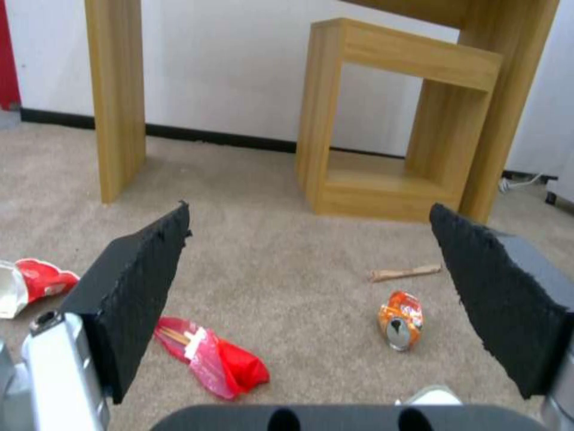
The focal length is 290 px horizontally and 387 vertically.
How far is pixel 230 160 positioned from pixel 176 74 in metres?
0.423

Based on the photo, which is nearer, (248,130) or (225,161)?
(225,161)

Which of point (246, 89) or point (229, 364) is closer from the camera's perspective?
point (229, 364)

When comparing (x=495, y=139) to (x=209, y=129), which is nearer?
(x=495, y=139)

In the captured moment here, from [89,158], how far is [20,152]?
0.221m

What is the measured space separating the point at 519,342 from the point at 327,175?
98.1 centimetres

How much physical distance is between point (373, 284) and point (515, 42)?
0.850 meters

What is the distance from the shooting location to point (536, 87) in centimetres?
168.3

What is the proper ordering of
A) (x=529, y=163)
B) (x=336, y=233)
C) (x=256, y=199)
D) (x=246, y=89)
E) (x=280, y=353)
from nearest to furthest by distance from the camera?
(x=280, y=353)
(x=336, y=233)
(x=256, y=199)
(x=246, y=89)
(x=529, y=163)

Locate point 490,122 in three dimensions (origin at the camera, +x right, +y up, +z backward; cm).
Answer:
(76.1, 25.8, -106.0)

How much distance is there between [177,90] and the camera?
4.574 ft

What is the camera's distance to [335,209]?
40.15 inches

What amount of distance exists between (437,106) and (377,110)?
0.394 meters

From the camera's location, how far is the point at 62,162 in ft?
3.384

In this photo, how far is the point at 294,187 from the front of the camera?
1188mm

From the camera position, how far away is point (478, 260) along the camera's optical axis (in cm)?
9.7

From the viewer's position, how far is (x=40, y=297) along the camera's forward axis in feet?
1.762

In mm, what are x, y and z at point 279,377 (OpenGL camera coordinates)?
(-14, -212, -494)

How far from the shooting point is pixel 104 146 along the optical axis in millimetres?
821

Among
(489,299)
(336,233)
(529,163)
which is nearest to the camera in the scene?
(489,299)

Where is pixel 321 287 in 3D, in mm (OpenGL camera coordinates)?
(83, -134, -704)

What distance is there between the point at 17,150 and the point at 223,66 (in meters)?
0.855

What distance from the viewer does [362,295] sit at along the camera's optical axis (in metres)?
0.703
